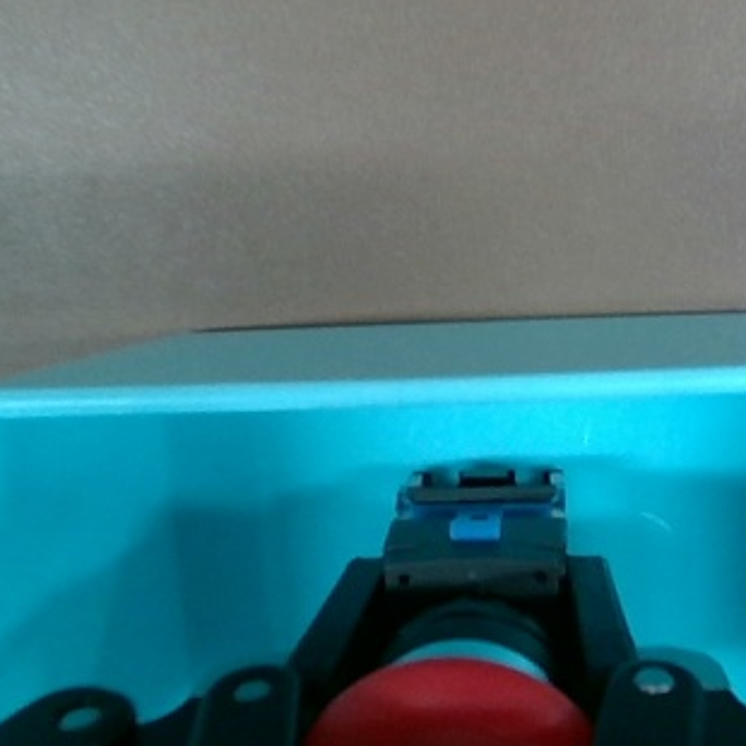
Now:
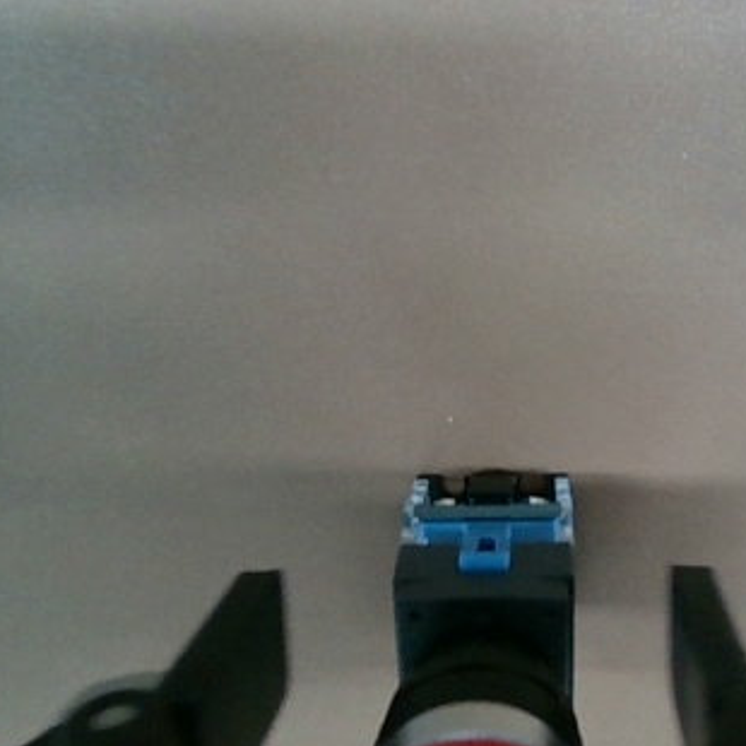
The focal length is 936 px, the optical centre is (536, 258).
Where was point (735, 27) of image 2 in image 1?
out of view
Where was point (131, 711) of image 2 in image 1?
on the gripper
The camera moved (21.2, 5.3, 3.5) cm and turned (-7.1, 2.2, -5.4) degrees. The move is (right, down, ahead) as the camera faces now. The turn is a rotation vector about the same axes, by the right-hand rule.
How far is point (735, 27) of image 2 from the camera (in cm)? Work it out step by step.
Match in image 1: out of view, so can't triangulate
Estimated depth: about 15.8 cm
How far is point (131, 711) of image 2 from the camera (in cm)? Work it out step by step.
Match in image 1: it moves with the camera, so can't triangulate
Estimated depth: about 11.2 cm
